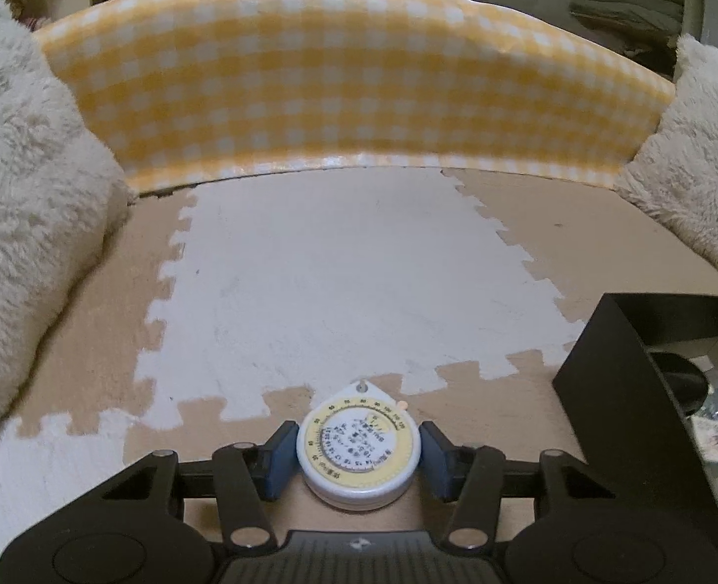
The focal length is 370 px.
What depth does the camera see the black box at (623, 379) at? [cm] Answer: 13.4
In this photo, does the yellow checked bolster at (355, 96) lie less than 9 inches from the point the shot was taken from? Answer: no
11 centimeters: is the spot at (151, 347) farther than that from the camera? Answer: yes
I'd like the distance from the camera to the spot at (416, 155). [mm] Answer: 429
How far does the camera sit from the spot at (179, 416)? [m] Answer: 0.167
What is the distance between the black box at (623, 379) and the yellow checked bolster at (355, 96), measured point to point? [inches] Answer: 13.9
